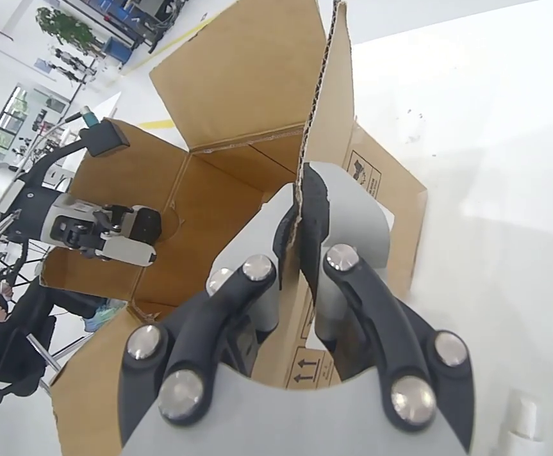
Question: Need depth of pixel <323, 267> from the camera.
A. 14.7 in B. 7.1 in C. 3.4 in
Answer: C

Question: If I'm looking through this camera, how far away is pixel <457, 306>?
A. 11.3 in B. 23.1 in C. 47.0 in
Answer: A

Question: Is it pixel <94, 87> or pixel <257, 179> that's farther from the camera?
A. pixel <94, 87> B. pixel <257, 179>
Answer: A

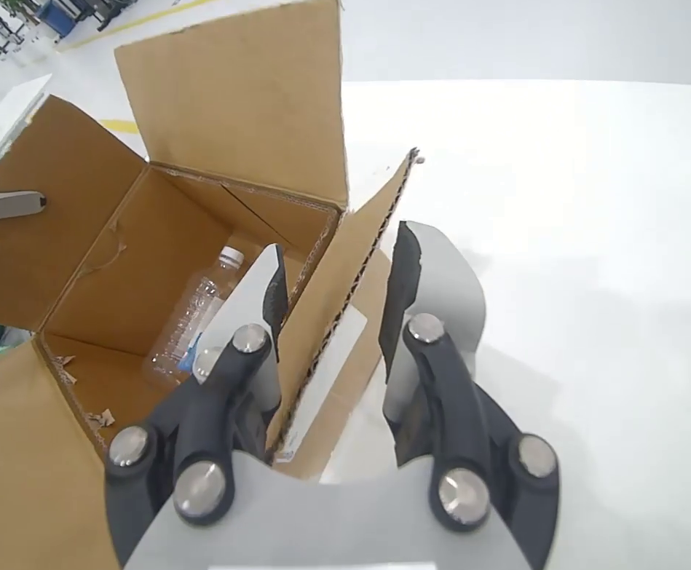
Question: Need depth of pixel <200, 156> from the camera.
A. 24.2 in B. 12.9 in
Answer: B

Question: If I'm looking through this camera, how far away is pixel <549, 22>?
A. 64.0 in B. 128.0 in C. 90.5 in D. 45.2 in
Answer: D

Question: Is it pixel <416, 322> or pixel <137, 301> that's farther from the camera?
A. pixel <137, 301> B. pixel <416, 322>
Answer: A

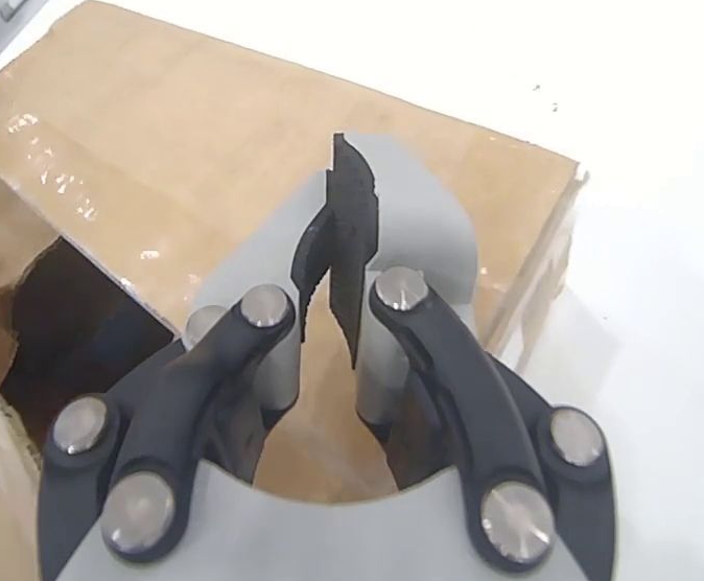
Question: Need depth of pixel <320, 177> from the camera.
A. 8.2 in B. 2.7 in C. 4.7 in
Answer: C

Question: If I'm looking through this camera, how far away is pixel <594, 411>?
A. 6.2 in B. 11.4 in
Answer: B

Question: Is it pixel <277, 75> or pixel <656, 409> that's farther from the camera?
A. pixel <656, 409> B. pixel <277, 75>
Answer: A

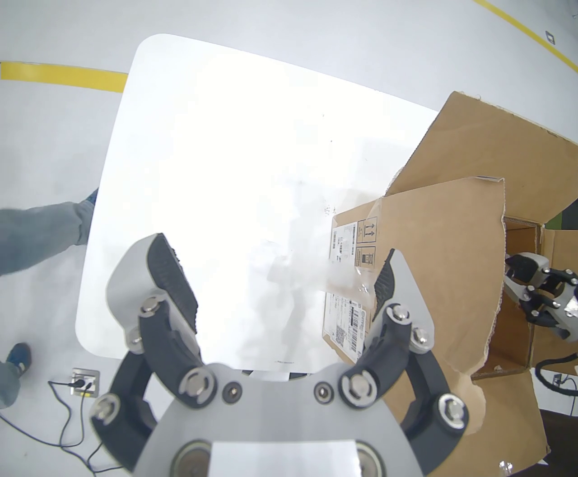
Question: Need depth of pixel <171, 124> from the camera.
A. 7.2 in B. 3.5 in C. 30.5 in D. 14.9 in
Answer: D

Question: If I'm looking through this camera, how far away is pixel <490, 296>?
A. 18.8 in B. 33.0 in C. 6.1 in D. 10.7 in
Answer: C

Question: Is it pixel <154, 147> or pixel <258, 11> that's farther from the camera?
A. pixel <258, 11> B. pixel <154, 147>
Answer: A

